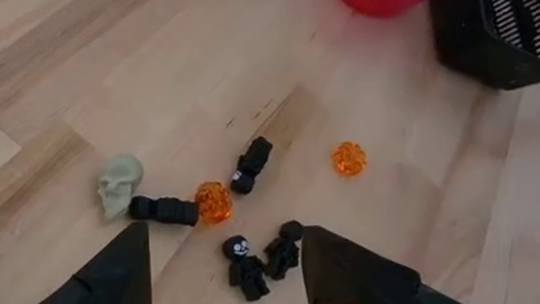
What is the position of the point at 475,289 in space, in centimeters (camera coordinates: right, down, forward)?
(14.3, 9.7, 33.3)

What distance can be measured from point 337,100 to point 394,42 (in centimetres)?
10.1

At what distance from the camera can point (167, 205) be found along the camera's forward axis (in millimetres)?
221

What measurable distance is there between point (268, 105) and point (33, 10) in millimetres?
154

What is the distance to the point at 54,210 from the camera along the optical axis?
204 mm

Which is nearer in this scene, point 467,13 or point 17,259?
point 17,259

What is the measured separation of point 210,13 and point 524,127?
32.0 cm

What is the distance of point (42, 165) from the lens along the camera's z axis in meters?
0.210

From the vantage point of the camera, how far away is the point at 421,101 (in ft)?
1.275

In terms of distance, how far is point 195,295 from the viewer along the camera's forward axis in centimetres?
22.5

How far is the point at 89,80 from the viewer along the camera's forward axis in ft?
0.791

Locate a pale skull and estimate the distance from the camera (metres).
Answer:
(119,184), 0.210 metres

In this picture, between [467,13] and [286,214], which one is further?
[467,13]

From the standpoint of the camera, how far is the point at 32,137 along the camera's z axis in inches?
8.36

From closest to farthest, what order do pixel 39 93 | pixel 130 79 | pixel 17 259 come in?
pixel 17 259 → pixel 39 93 → pixel 130 79

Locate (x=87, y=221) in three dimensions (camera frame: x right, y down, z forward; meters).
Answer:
(-0.090, 0.035, 0.211)

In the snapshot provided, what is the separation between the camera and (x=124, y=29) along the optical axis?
0.267m

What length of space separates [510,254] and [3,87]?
0.372m
